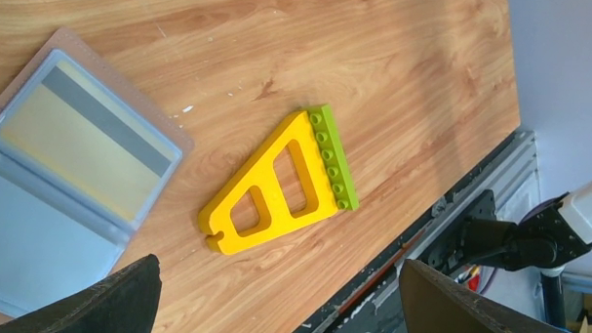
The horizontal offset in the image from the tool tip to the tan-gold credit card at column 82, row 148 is 0.114 meters to the left.
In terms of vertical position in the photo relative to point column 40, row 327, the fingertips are further up.
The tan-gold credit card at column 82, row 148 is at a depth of 0.240 meters.
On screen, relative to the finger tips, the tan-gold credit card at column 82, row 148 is higher.
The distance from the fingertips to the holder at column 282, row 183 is 0.212 meters.
